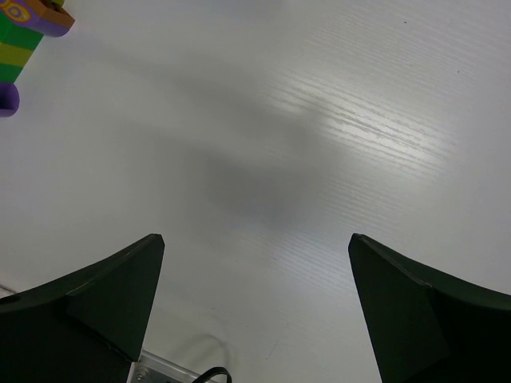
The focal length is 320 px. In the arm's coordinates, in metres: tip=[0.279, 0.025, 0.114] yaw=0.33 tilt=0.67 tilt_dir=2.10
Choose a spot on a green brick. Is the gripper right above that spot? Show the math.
Green brick: at (27, 36)
Where the gripper would land: (280, 191)
Gap right in the image: about -0.210 m
Gap up in the image: about 0.131 m
Image right, in the arm's axes = (cos(yaw), sin(yaw)) = (cos(0.33), sin(0.33)) = (0.946, 0.324)
Image up, in the arm's axes = (-sin(yaw), cos(yaw)) = (-0.324, 0.946)
Move = gap right * image right + gap up * image up = -0.210 * (0.946, 0.324) + 0.131 * (-0.324, 0.946) = (-0.241, 0.056) m
New position = tip + move = (0.279, 0.025) + (-0.241, 0.056) = (0.038, 0.081) m
Length of the move = sqrt((-0.241)^2 + 0.056^2) = 0.247 m
Lined up (within 0.02 m)? 0.247 >= 0.02, so no
